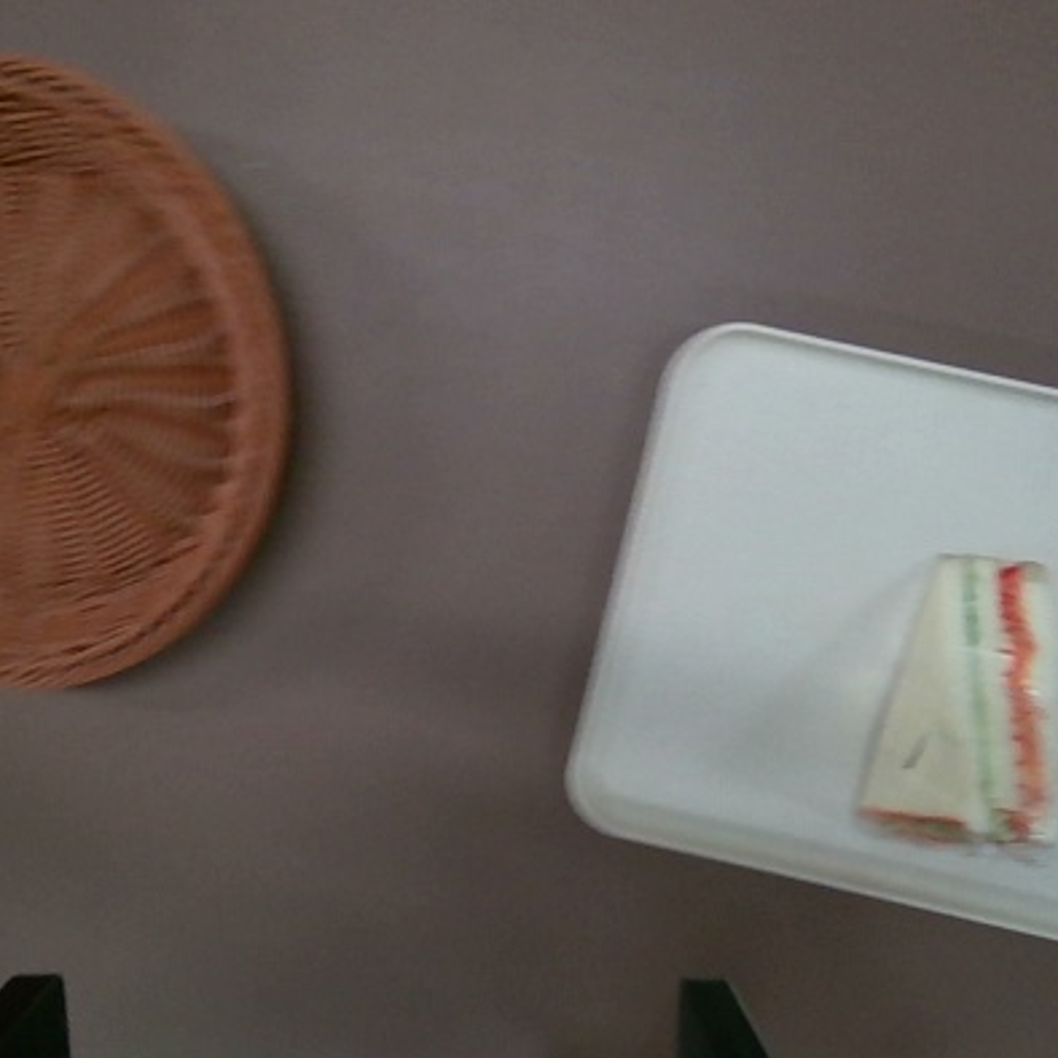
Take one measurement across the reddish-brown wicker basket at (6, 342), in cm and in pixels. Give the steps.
Real size ≈ 28.8 cm
Edge pixels: (5, 60), (5, 683)
Size in pixels = 683 - 60 = 623 px
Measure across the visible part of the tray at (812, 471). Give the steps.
Real size ≈ 26.5 cm
Edge pixels: (923, 905), (1044, 390)
Size in pixels = √((1044 - 923)² + (905 - 390)²) = 529 px
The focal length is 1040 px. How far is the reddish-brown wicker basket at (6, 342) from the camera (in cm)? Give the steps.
Depth = focal length × real size / size in pixels = 1040 × 28.8 / 623 = 48.1 cm
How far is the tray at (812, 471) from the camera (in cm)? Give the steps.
Depth = focal length × real size / size in pixels = 1040 × 26.5 / 529 = 52.1 cm
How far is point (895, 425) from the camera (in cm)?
49.6
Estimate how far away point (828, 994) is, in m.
0.568
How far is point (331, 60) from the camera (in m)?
0.493
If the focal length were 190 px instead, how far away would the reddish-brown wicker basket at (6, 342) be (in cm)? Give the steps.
Depth = focal length × real size / size in pixels = 190 × 28.8 / 623 = 8.8 cm
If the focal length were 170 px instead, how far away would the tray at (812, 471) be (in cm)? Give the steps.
Depth = focal length × real size / size in pixels = 170 × 26.5 / 529 = 8.5 cm
